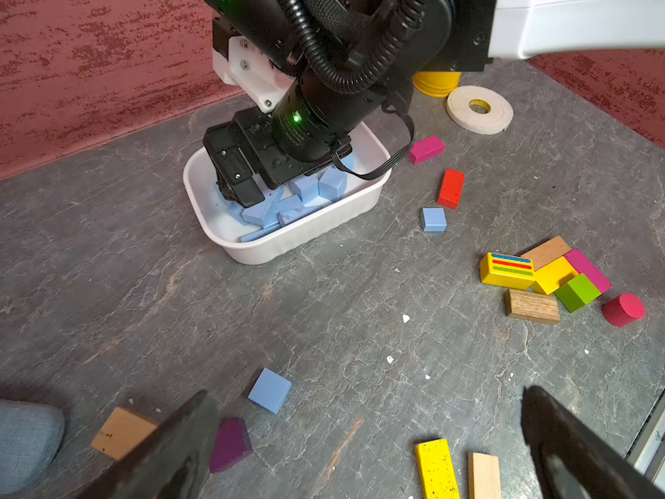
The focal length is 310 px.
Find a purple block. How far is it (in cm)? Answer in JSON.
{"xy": [233, 447], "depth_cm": 26.5}
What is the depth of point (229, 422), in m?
0.274
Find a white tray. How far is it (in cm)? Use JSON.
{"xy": [300, 231], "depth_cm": 36.4}
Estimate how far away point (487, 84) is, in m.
0.641
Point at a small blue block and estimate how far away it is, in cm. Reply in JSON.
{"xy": [273, 386], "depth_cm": 30.5}
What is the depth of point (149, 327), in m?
0.338
